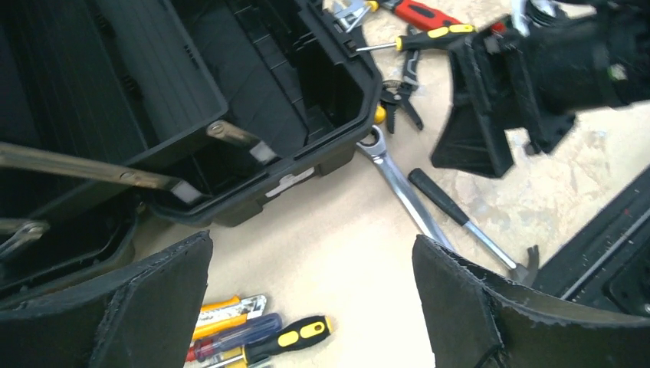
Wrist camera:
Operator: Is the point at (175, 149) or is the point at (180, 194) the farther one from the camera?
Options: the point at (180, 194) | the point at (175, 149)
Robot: the point at (180, 194)
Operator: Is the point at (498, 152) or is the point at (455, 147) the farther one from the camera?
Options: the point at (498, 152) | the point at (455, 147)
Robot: the point at (455, 147)
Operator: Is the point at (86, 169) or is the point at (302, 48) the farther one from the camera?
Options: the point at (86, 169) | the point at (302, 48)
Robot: the point at (302, 48)
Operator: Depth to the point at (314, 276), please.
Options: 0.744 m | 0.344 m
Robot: 0.344 m
